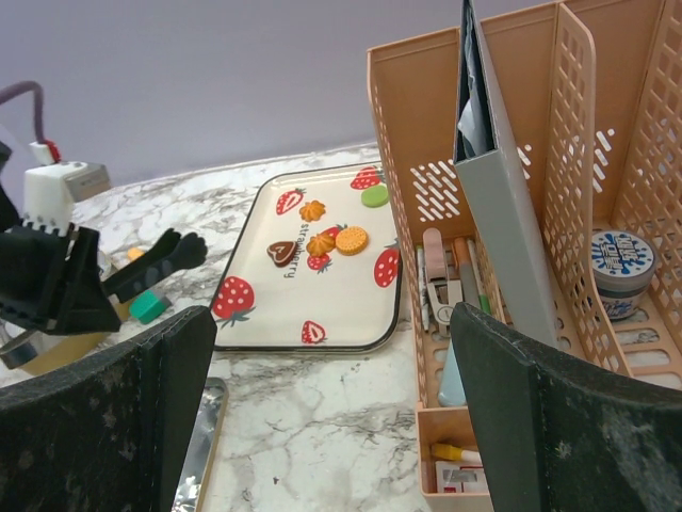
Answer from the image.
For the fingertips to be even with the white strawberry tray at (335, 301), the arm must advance 23 cm.
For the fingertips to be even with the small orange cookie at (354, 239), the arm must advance 32 cm.
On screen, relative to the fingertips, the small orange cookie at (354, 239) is higher.
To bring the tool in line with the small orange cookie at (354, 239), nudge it right.
